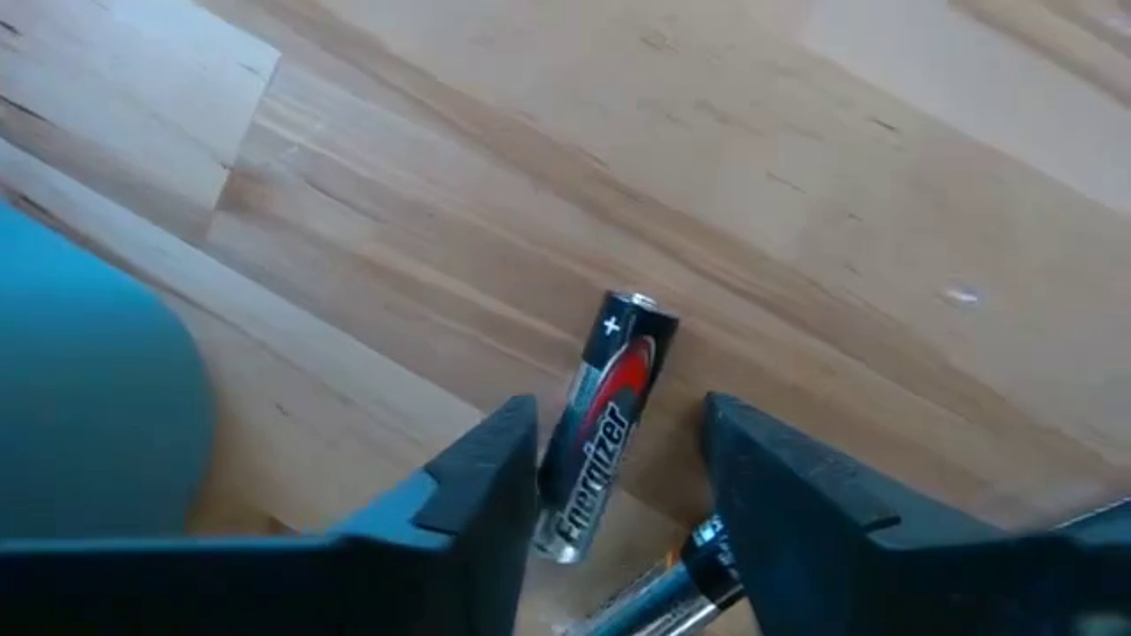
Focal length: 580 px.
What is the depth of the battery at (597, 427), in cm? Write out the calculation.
Actual span ≈ 1.3 cm
Edge pixels: (560, 414), (628, 439)
Span in pixels = √((628 − 560)² + (439 − 414)²) = 72 px
Depth = focal length × actual span ÷ span in pixels = 580 × 1.3 ÷ 72 = 10.5 cm
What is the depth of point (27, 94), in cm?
11.8
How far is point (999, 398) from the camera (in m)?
0.103
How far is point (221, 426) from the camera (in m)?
0.120
